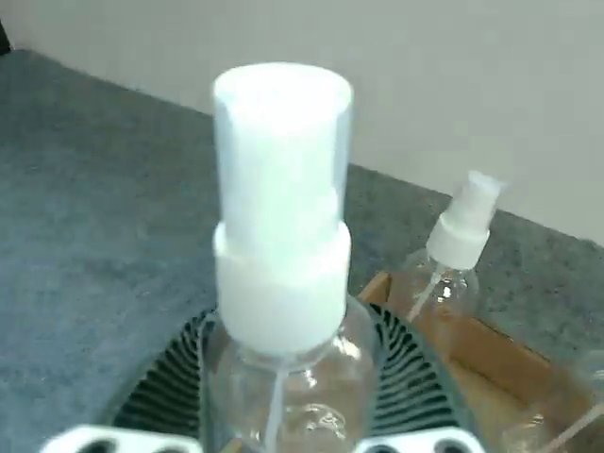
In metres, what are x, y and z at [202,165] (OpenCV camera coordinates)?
(-0.104, -0.058, 0.402)

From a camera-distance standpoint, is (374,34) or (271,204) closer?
(271,204)

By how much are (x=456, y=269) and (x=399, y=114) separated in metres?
0.195

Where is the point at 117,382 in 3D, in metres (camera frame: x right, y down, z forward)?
(-0.117, 0.093, 0.256)

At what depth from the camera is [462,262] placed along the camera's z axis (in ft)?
0.603

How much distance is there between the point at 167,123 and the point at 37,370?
273 millimetres

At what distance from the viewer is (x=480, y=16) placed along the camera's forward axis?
28.1cm

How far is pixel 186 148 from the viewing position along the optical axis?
41.9 centimetres

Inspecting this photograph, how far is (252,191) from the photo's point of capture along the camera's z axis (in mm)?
74

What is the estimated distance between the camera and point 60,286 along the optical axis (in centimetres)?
30.4

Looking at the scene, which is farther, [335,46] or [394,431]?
[335,46]

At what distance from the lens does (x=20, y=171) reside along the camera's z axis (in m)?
0.393

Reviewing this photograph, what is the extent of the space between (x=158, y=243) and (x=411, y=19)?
25.1 centimetres

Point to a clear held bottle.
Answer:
(326,369)

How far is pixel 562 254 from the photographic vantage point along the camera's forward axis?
0.333m

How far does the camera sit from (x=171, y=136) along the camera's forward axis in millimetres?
433

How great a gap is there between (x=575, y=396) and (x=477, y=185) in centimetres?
13.4

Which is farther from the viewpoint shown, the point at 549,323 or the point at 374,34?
the point at 374,34
